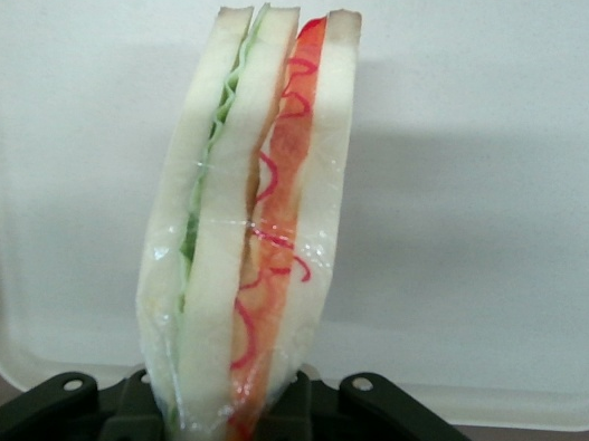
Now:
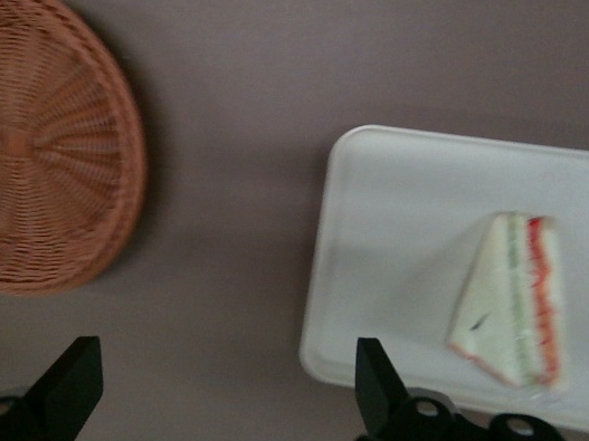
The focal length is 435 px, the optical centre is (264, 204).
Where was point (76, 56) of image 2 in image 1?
out of view
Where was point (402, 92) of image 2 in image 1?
out of view
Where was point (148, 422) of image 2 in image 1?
out of view
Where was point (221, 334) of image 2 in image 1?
out of view
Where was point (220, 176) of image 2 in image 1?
out of view
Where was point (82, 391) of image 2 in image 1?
on the gripper
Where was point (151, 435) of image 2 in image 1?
out of view
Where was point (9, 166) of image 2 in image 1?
out of view
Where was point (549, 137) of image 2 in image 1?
out of view
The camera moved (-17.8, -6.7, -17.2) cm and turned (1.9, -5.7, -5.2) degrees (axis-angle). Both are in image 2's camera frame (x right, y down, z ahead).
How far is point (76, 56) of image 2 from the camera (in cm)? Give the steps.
In image 1: out of view, so can't triangulate
Depth by eye ~ 39.4 cm
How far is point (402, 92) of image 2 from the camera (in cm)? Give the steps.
In image 1: out of view, so can't triangulate
Depth by eye ~ 36.8 cm
